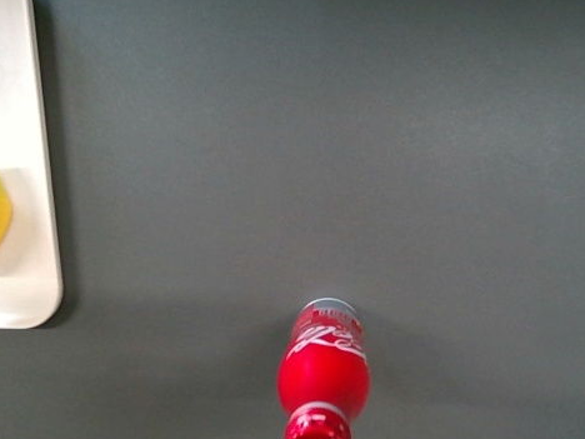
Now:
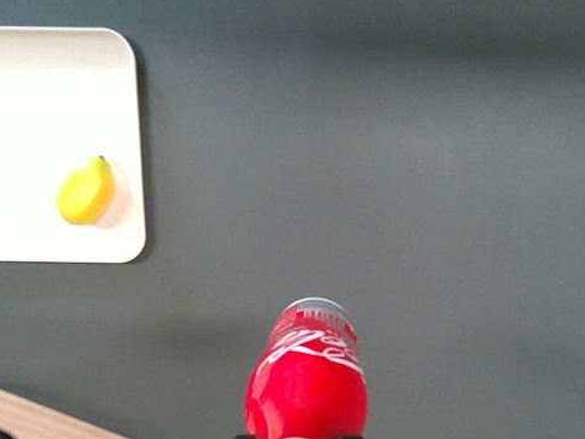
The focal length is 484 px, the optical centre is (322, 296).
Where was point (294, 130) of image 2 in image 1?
[294, 110]
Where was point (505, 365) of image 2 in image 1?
out of view
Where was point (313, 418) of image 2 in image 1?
moved
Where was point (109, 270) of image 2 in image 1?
[9, 339]
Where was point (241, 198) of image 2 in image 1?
[212, 222]
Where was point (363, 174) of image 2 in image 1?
[408, 179]
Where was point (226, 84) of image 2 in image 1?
[182, 36]
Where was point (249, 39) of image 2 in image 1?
out of view
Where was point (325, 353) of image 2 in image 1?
moved
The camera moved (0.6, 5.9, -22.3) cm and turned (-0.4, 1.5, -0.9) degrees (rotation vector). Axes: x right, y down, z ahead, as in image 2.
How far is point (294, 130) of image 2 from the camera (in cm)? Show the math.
Match in image 1: (294, 110)
Lens distortion: small
Corrected for the turn = (294, 110) rotated by (0.4, -1.5, 0.9) degrees = (284, 105)
Disparity in y = 105 - 130 = -25 px
Pixels from centre = 105 - 296 = -191 px
Depth = (focal length · move down - pixels from centre · move ahead) / disparity = (484 · 5.9 - (-191) · (-22.3)) / (-25) = (2855.6 - 4259.3) / (-25) = -1403.7 / (-25) = 56.1 cm
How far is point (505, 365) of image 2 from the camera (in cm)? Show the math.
Match in image 1: out of view, so can't triangulate
Depth ≈ 62.1 cm
